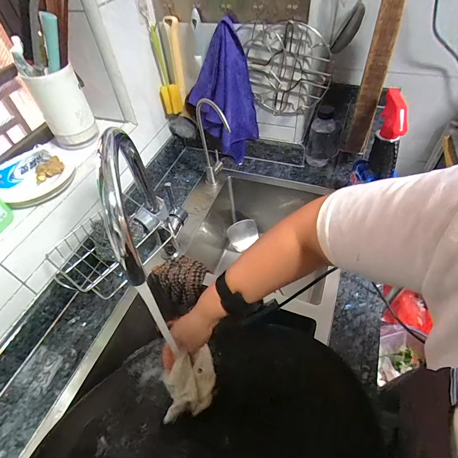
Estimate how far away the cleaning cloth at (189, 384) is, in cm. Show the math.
Edges: (206, 344), (164, 423)
True span ~ 15.5 cm
Span in pixels = sqrt((206 - 164)**2 + (423 - 344)**2) = 89 px
Focal length ~ 300 px
Depth = focal length * true span / span in pixels = 300 * 15.5 / 89 = 52.2 cm
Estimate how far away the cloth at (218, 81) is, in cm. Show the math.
Edges: (216, 26), (241, 163)
True span ~ 35.8 cm
Span in pixels = sqrt((241 - 216)**2 + (163 - 26)**2) = 139 px
Depth = focal length * true span / span in pixels = 300 * 35.8 / 139 = 77.3 cm
